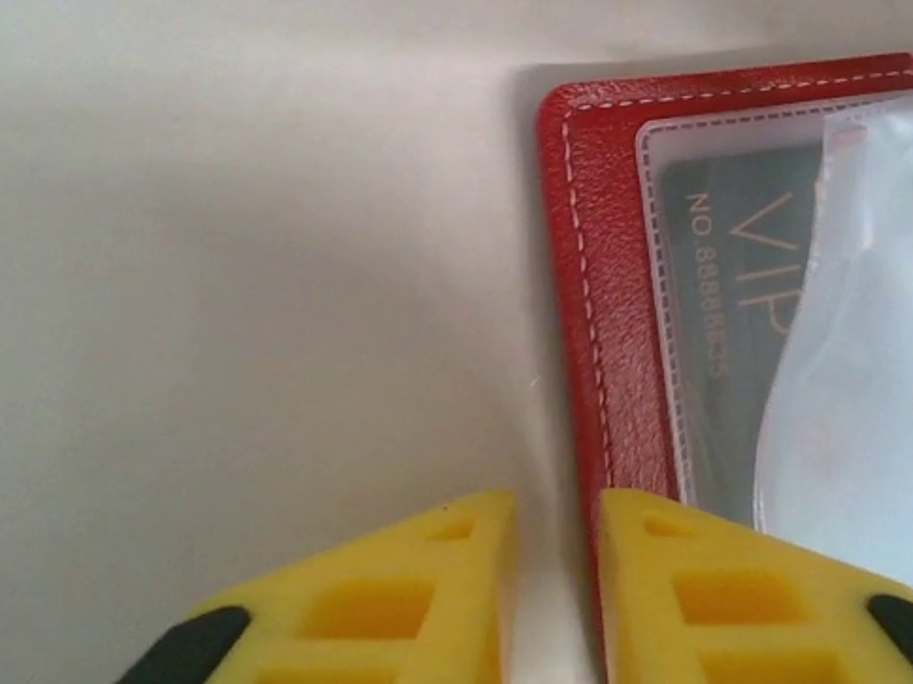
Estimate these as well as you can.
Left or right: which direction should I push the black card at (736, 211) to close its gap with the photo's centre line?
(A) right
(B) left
(B) left
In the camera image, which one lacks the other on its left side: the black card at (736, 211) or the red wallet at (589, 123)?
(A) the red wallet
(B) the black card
(A) the red wallet
